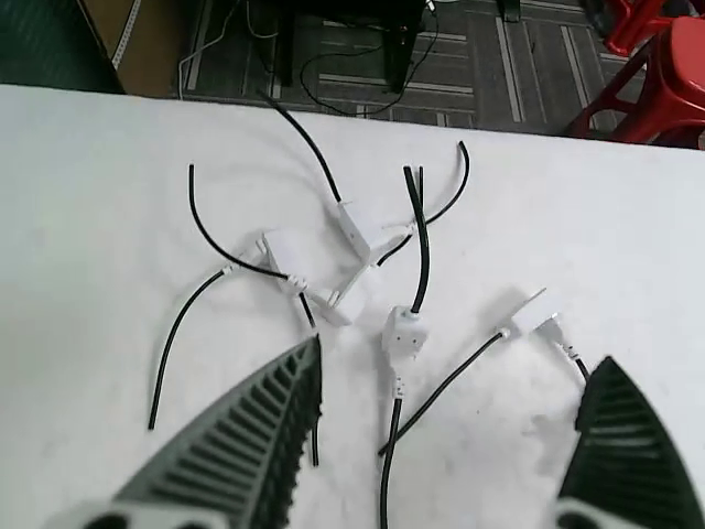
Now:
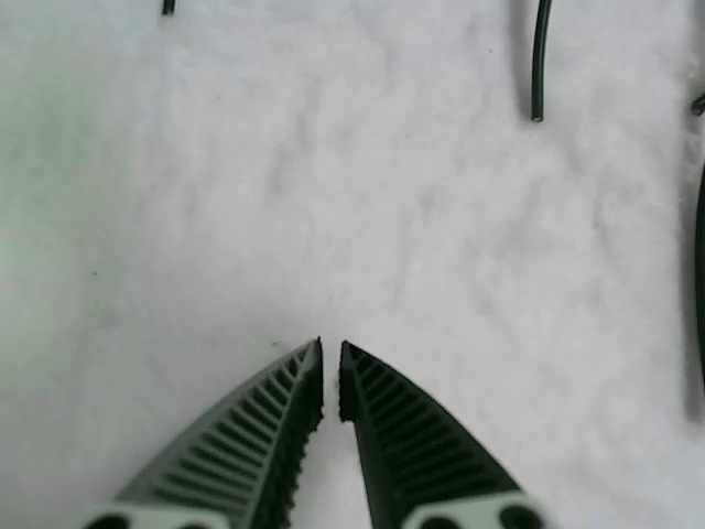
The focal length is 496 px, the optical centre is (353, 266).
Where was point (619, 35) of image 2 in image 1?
[348, 424]
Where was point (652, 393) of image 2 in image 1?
out of view
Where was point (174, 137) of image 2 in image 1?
hidden
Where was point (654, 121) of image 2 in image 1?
[363, 462]
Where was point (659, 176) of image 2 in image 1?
[366, 487]
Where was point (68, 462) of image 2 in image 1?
out of view
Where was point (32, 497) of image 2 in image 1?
out of view
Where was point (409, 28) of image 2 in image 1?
hidden
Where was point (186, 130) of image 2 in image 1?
hidden
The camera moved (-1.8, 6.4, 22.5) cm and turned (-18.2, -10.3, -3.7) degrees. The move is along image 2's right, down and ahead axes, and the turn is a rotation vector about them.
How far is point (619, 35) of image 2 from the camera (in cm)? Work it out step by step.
In image 1: (348, 424)
Lens distortion: small
Corrected for the turn = (348, 424) rotated by (18.2, 10.3, 3.7) degrees = (432, 264)
Disparity in y = 264 - 35 = 229 px
Pixels from centre = 264 - 266 = -2 px
Depth = (focal length × move down - pixels from centre × move ahead) / disparity = (496 × 6.4 - (-2) × 22.5) / 229 = (3174.4 - (-45)) / 229 = 3219.4 / 229 = 14.1 cm
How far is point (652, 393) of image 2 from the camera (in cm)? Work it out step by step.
In image 1: out of view, so can't triangulate
Depth by eye ≈ 13.1 cm
